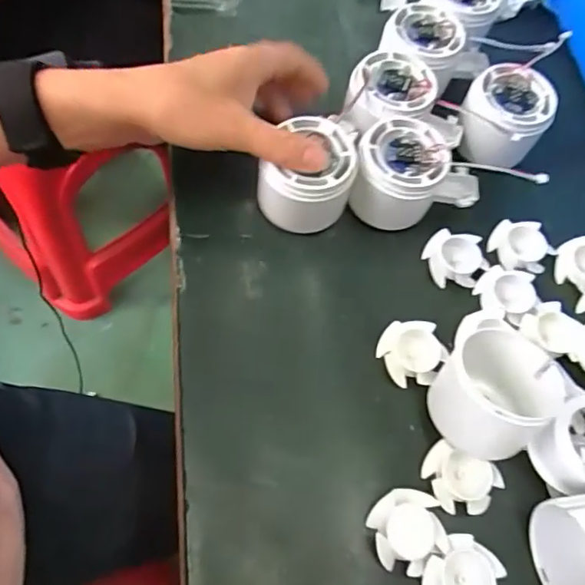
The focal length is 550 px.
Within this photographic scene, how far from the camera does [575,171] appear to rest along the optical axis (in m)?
0.466

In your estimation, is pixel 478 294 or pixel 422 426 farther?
pixel 478 294

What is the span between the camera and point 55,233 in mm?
925

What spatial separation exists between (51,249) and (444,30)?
0.767 metres

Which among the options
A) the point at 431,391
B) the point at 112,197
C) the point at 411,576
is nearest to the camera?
the point at 411,576

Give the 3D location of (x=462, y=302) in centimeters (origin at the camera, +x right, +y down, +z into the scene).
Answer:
(11.1, 0.6, 36.0)

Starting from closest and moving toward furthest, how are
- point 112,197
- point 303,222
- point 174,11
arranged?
1. point 303,222
2. point 174,11
3. point 112,197

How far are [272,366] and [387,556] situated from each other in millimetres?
124

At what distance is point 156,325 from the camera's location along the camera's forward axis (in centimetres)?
108.4

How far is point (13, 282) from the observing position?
106.2 centimetres

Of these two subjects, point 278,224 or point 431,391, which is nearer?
point 431,391

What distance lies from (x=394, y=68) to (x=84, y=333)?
0.880 m

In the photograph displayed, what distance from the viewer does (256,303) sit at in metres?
0.346

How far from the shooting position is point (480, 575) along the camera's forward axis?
0.284 m

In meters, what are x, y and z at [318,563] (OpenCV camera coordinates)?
(0.014, 0.141, 0.287)

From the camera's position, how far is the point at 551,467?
0.299 m

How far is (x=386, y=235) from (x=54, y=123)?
215 millimetres

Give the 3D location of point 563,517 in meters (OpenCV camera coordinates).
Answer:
(0.143, 0.118, 0.292)

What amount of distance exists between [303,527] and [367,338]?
0.375 feet

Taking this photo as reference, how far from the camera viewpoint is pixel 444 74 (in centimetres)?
40.2

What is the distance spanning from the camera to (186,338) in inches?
13.66

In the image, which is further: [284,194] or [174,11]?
[174,11]

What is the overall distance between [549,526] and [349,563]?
0.109 metres
